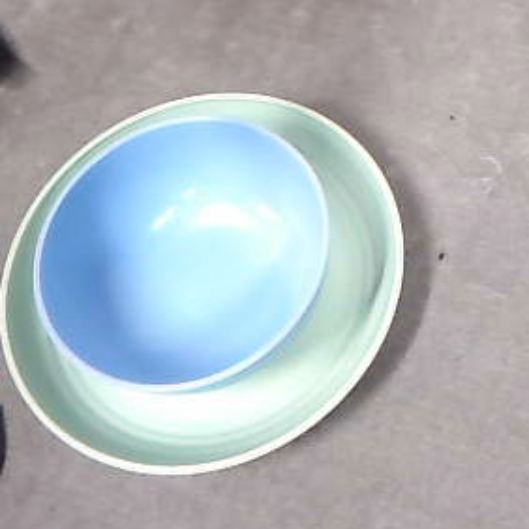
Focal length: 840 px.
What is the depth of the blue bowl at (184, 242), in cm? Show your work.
Physical size ≈ 12.7 cm
Edges: (181, 120), (181, 387)
Size in the image = 387 − 120 = 267 px
Depth = focal length × physical size / size in the image = 840 × 12.7 / 267 = 40.0 cm
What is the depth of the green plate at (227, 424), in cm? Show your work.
Physical size ≈ 19.9 cm
Edges: (13, 378), (389, 190)
Size in the image = √((389 − 13)² + (378 − 190)²) = 420 px
Depth = focal length × physical size / size in the image = 840 × 19.9 / 420 = 39.8 cm
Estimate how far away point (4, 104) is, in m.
0.509
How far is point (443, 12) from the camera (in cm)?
48.8
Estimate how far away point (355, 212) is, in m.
0.433
